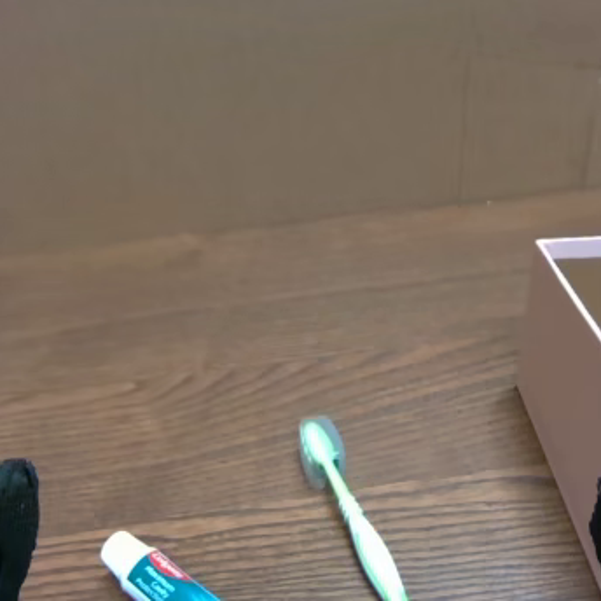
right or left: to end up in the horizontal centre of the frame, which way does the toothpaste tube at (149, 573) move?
Right.
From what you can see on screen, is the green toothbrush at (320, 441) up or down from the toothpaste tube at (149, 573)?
Up.
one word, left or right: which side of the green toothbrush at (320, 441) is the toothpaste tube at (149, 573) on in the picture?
Left.
